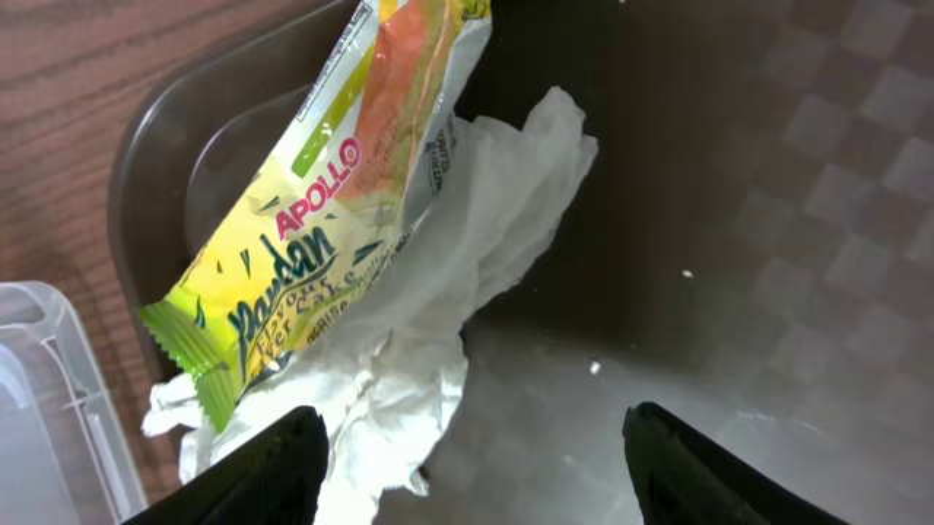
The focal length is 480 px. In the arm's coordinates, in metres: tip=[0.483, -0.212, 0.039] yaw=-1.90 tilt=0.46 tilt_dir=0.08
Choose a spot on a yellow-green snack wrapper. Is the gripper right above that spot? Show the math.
Yellow-green snack wrapper: pixel (302, 245)
Spot straight below the gripper: (494, 376)
Gap right in the picture ~ -0.047 m
Gap up in the picture ~ 0.037 m
Picture right, in the arm's axes = (cos(yaw), sin(yaw)) = (cos(-1.90), sin(-1.90)) = (-0.323, -0.946)
Picture up, in the arm's axes = (-sin(yaw), cos(yaw)) = (0.946, -0.323)
Move = gap right * picture right + gap up * picture up = -0.047 * (-0.323, -0.946) + 0.037 * (0.946, -0.323) = (0.050, 0.033) m
New position = tip + move = (0.483, -0.212) + (0.050, 0.033) = (0.533, -0.179) m
Length of the move = sqrt(0.050**2 + 0.033**2) = 0.060 m
Lined up (within 0.02 m)? 0.060 >= 0.02, so no
